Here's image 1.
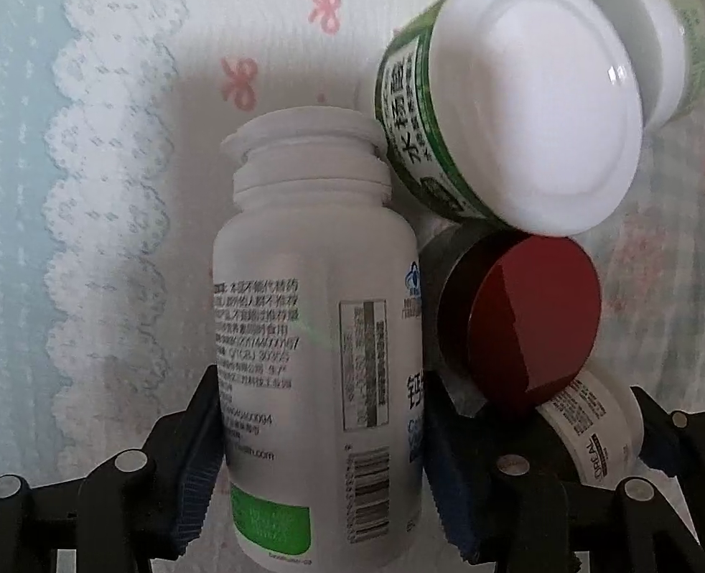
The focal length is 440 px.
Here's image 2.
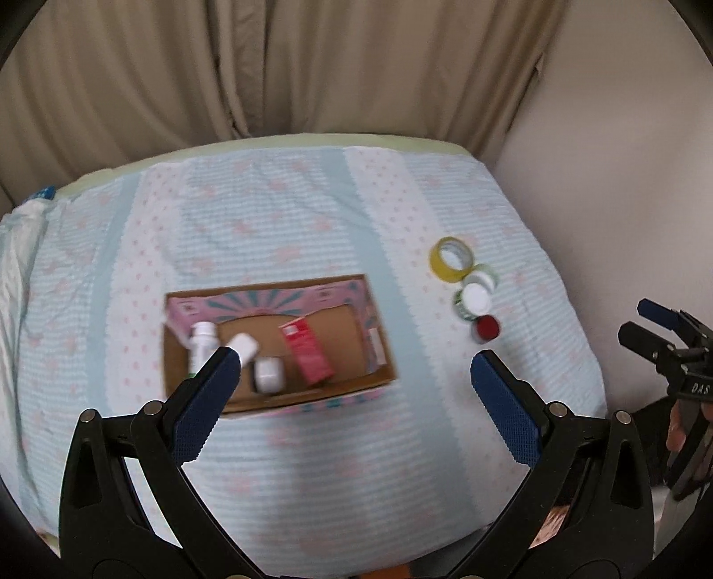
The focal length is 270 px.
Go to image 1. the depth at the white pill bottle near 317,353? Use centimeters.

8.7 centimetres

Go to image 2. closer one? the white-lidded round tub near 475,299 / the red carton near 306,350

The red carton

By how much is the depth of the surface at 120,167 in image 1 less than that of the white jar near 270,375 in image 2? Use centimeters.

25.3 centimetres

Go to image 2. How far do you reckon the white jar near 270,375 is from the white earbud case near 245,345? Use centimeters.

6.7 centimetres

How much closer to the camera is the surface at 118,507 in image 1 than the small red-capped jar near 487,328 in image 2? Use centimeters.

40.5 centimetres

